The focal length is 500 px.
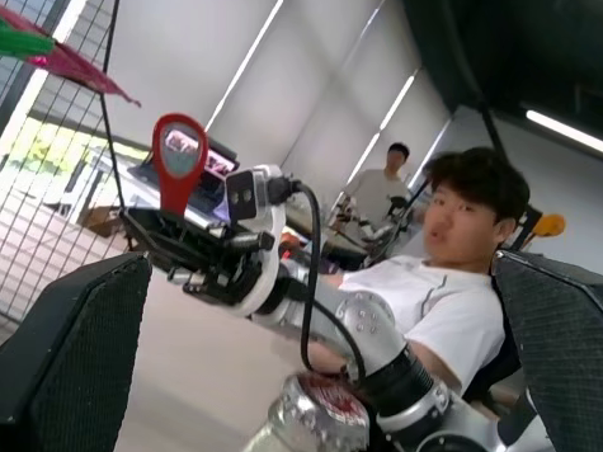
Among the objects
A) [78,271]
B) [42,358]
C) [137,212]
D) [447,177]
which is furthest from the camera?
[447,177]

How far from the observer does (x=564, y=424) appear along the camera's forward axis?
0.261 feet

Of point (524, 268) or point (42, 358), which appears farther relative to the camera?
point (524, 268)

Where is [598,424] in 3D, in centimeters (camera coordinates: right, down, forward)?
(4.2, 2.8, 7.1)

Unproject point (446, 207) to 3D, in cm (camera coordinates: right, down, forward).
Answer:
(30.3, -3.8, 106.9)

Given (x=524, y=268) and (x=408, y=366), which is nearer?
(x=524, y=268)

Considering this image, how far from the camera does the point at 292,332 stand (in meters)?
0.413

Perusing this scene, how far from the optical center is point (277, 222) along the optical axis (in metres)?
0.392

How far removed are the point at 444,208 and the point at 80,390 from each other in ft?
3.475

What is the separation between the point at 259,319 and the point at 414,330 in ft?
1.963

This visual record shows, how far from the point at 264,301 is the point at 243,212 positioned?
0.071 m

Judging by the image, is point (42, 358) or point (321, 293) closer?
point (42, 358)

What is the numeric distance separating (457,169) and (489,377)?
16.43 inches

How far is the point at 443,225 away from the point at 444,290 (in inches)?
5.80

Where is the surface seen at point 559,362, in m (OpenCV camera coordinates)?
(0.041, 0.022, 0.081)

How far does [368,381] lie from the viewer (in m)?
0.400

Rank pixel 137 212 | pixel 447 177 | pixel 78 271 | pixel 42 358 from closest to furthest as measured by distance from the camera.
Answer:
pixel 42 358 → pixel 78 271 → pixel 137 212 → pixel 447 177

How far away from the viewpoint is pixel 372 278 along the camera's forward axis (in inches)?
45.11

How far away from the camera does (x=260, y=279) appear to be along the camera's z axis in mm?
375

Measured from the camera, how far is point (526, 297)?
3.64 inches

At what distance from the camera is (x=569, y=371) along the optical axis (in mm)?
78

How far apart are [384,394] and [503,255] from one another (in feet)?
1.059

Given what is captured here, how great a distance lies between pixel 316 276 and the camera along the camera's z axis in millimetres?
402
